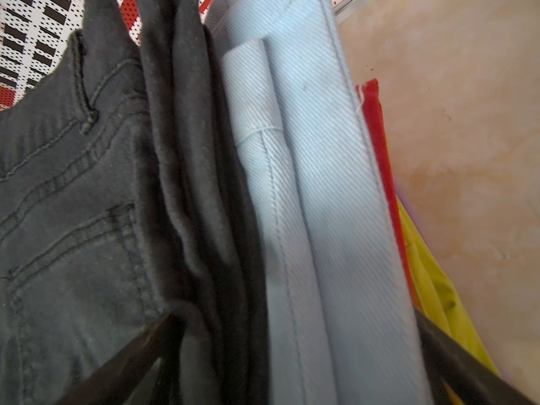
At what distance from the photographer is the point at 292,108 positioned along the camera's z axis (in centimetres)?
8.7

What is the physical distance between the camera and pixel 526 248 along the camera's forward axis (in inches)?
5.07

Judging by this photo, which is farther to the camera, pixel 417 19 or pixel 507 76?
pixel 417 19

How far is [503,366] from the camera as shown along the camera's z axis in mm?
126

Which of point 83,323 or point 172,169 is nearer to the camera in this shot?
point 172,169

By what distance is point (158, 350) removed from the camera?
7.9cm

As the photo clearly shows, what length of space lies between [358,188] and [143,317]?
0.10 metres

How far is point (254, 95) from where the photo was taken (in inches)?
3.47

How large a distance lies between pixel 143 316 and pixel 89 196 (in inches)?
2.52

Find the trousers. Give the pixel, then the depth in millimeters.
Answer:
(311, 175), 82 millimeters

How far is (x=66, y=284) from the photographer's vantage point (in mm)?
125

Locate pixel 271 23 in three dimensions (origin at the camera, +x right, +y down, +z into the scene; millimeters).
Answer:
(1, -70, 94)

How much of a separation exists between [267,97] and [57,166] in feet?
0.41

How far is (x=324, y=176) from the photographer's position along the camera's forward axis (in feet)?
0.26

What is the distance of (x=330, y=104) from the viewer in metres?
0.08

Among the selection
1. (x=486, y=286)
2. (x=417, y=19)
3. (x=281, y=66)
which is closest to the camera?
(x=281, y=66)

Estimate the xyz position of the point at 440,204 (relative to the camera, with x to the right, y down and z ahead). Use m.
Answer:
(0.131, 0.002, 0.165)
